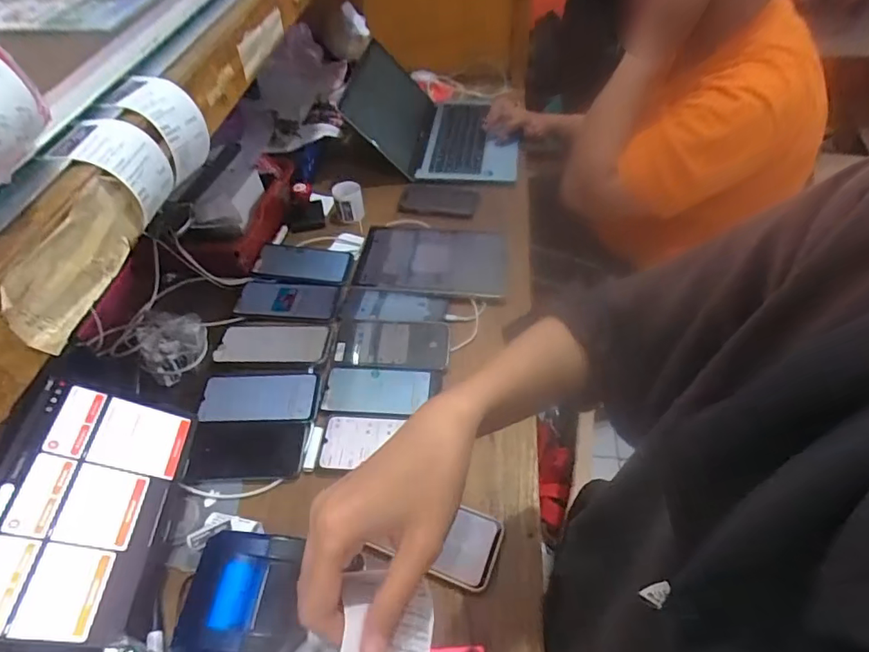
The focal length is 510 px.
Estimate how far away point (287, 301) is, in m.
0.81
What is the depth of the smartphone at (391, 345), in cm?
73.7
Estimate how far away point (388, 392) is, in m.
0.69
